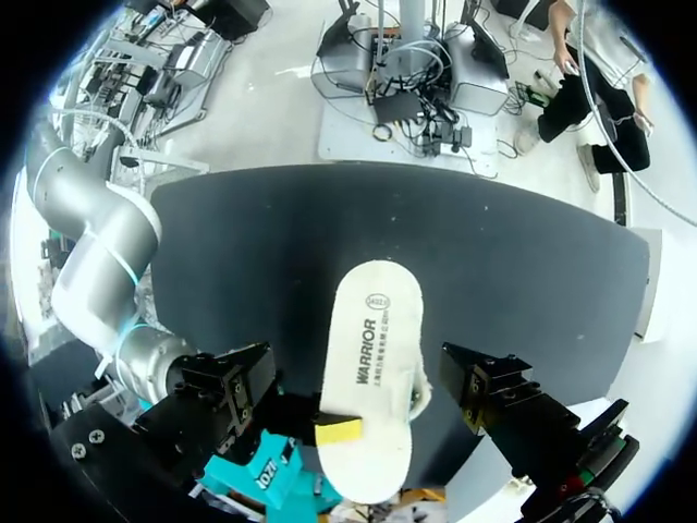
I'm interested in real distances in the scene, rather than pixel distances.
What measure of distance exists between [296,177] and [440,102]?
865mm

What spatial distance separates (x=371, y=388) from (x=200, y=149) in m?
1.679

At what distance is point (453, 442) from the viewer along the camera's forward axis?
32.4 centimetres

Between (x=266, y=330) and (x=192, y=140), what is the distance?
5.342 ft

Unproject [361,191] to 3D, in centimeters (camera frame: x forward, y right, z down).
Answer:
(28.4, 0.6, -9.9)

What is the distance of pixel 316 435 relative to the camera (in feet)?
0.456

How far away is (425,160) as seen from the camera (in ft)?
2.775

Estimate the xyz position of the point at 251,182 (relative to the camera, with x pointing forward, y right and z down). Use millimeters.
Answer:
(311, -162, -133)

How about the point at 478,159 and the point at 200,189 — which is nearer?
the point at 200,189

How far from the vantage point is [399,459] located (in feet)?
0.487

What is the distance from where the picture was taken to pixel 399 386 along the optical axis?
0.155 m

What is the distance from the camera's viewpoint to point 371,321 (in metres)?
0.163

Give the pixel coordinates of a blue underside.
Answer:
(267,474)

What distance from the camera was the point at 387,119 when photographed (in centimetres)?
81.7

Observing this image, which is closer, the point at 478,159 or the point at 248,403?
the point at 248,403

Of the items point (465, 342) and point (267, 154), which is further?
point (267, 154)

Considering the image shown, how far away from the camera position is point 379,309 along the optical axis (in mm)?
164

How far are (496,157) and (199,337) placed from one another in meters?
1.196
